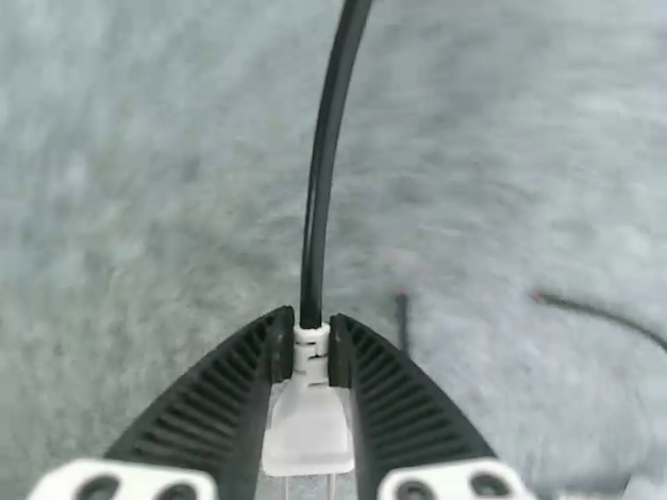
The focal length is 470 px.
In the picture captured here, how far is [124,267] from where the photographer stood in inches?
5.48

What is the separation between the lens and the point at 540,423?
197mm

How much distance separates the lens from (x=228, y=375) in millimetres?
102

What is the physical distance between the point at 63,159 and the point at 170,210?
0.101ft

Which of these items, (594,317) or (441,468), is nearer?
(441,468)

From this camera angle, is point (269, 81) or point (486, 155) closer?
point (269, 81)

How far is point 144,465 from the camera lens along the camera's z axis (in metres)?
0.078

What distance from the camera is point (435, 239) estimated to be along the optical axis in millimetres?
168

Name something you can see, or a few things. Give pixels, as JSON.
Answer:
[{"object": "cord", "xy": [328, 156]}]

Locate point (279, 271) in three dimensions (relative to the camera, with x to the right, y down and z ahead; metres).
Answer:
(-0.016, 0.008, 0.153)

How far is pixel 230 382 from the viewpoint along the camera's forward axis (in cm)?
10.0

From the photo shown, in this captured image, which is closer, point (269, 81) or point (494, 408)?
point (269, 81)

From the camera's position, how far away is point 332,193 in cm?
15.4

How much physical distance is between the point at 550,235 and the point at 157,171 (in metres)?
0.143

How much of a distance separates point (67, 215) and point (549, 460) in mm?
208

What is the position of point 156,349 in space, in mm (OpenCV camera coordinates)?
(-53, 32, 146)

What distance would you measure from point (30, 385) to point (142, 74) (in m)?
0.095

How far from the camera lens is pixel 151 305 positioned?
0.143m
